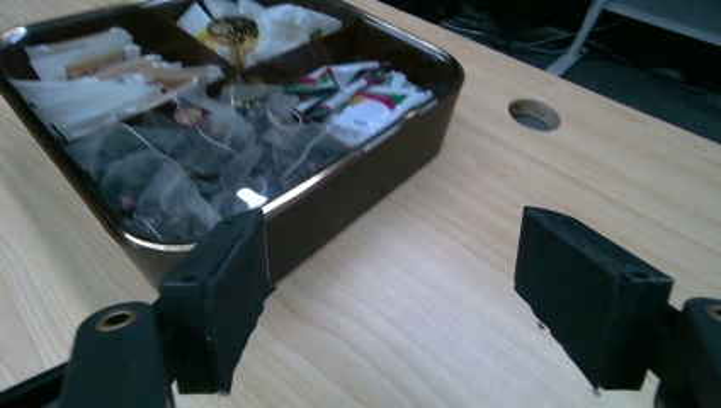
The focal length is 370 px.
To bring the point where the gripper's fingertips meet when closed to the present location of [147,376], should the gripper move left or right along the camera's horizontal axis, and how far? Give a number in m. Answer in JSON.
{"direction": "left", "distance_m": 0.037}

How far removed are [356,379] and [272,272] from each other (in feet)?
0.239

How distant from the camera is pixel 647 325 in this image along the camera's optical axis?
65 millimetres

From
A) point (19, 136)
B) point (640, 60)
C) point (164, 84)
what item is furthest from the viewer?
point (640, 60)

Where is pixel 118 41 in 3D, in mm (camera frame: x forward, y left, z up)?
(286, 188, 126)

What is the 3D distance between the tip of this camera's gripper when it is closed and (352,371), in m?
0.115

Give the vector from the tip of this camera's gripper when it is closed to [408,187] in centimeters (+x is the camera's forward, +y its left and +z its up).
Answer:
(16.6, -2.8, 1.8)

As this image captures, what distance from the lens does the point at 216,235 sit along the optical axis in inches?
3.29

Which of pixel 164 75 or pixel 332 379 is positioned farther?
pixel 164 75

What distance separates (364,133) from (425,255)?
0.090 m

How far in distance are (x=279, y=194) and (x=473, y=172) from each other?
17.3 centimetres

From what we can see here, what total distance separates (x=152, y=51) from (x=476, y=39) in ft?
5.957

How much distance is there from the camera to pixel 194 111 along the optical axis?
22.5 centimetres

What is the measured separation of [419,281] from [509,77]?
27.4 centimetres

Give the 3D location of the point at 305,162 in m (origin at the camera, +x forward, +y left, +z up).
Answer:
(0.214, 0.032, 0.024)

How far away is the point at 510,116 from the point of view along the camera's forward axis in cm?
34.9

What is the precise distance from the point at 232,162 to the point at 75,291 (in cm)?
11.6

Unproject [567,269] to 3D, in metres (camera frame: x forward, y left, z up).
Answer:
(0.078, -0.044, -0.014)

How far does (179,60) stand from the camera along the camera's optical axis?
1.079 feet

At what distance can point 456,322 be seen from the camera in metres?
0.215

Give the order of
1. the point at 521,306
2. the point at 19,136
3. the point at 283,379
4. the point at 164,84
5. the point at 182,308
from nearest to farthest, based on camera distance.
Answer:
the point at 182,308 → the point at 283,379 → the point at 521,306 → the point at 164,84 → the point at 19,136

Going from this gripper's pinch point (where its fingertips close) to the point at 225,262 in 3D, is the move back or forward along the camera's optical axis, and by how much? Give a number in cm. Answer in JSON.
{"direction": "back", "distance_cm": 4.0}

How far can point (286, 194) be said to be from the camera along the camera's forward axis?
183mm

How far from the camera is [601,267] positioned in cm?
6.9

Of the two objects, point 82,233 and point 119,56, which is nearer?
point 82,233

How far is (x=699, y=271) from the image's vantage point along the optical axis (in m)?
0.251

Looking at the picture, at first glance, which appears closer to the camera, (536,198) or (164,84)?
(164,84)
